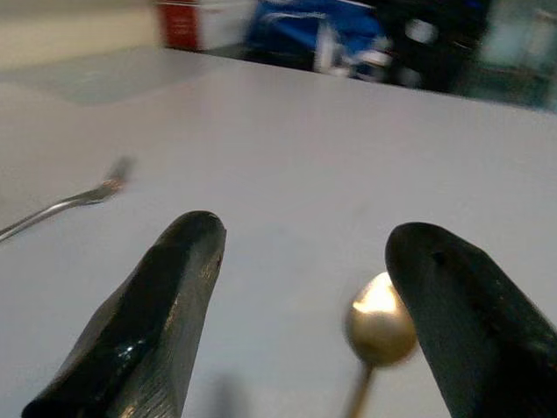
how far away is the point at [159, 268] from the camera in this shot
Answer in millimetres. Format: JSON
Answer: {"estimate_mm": 69}
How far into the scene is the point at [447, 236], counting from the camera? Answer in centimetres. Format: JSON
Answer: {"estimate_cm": 8.4}
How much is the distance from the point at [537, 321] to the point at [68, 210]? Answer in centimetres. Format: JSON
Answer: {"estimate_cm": 32.0}
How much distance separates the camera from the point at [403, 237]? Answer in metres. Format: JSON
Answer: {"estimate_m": 0.095}
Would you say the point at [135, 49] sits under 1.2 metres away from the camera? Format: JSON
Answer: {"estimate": true}
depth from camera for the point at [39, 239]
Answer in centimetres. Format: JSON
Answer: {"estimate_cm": 26.3}
